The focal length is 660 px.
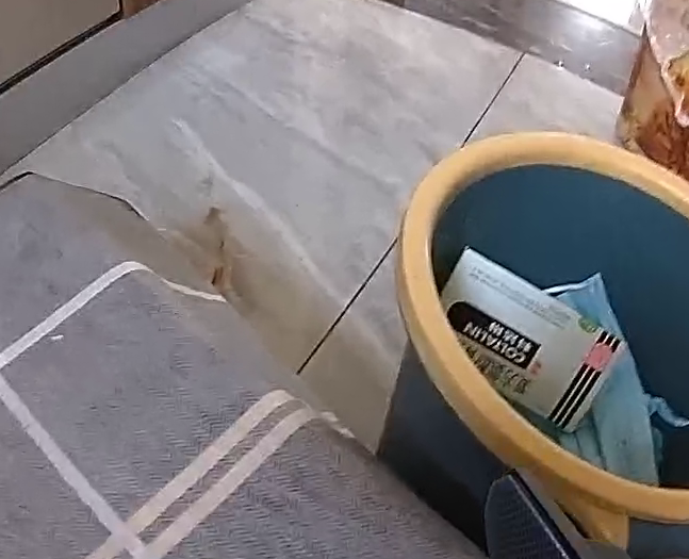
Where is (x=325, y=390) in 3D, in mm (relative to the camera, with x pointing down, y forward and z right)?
(96, 566, -16)

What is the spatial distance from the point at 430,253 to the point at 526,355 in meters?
0.116

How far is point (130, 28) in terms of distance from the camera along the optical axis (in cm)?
78.3

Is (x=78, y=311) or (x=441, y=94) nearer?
(x=78, y=311)

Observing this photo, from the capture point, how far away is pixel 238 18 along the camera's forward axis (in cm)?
96.9

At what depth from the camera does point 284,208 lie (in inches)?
27.61

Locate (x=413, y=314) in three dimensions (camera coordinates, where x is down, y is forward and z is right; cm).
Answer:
(1.5, 28.8, 3.1)

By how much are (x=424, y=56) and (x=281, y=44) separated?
0.213 meters

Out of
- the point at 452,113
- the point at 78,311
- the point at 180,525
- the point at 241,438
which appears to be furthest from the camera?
the point at 452,113

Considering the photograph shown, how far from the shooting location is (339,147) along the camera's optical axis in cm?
78.1

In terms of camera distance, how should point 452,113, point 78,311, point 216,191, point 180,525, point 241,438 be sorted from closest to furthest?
point 180,525 → point 241,438 → point 78,311 → point 216,191 → point 452,113

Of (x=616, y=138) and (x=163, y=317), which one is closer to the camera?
(x=163, y=317)

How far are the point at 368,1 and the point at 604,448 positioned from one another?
88.4 cm

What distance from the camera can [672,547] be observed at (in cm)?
23.5

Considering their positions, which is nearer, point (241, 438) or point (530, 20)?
point (241, 438)

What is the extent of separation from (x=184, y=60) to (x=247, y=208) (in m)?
0.319

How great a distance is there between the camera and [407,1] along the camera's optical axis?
1.070 m

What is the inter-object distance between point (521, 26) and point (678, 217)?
30.90 inches

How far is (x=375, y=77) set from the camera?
0.890 m

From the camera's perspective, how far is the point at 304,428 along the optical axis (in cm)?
28.8

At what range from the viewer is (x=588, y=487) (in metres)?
0.240

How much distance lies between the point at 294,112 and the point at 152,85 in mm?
198

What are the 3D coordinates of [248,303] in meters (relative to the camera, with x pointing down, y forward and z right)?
(0.023, 0.616, -0.090)
